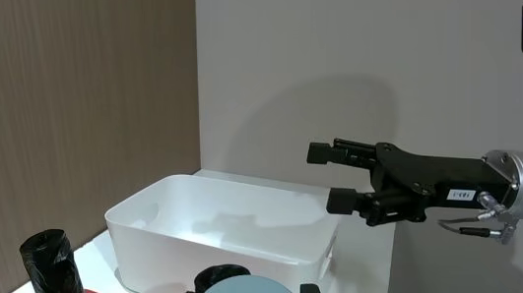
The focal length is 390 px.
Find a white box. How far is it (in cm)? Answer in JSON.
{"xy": [185, 224], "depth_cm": 68.8}
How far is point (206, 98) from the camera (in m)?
0.96
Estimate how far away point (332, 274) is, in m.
0.60
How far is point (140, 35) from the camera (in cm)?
73.6
